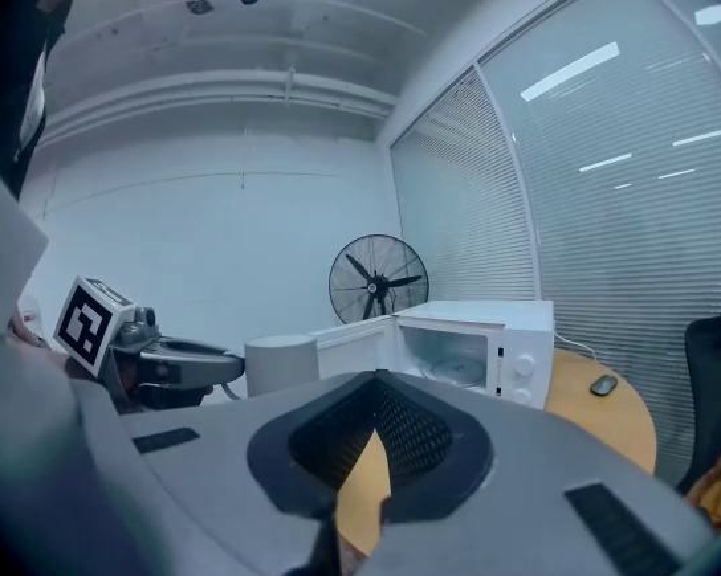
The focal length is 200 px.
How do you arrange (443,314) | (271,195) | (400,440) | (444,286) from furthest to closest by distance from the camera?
(271,195) > (444,286) > (443,314) > (400,440)

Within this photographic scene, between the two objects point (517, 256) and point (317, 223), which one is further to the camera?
point (317, 223)

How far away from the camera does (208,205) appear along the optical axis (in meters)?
1.390

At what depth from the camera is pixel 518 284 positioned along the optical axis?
0.844m

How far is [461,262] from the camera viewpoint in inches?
46.36

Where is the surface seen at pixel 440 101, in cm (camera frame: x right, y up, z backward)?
(55.6, 133.8, -102.6)

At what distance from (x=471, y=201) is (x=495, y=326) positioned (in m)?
0.952

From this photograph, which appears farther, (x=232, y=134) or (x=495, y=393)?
(x=232, y=134)

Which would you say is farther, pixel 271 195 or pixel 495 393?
pixel 271 195

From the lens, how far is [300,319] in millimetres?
1644

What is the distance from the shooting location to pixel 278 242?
1.592 m

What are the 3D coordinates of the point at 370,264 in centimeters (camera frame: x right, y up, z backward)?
(7.3, 17.8, -148.4)

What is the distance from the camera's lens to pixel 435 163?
1226mm

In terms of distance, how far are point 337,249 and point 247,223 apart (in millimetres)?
799

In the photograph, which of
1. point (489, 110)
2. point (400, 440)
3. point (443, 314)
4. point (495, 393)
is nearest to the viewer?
point (400, 440)

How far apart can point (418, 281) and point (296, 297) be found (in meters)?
0.981

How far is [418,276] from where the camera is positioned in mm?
1338

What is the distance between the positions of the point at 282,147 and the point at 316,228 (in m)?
0.874

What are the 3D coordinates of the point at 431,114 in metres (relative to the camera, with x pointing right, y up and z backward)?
(0.517, 1.306, -1.142)

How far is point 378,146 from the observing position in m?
1.837

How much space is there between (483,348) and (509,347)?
12.34 inches

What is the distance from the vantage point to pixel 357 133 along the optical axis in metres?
1.829

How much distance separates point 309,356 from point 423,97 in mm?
1911
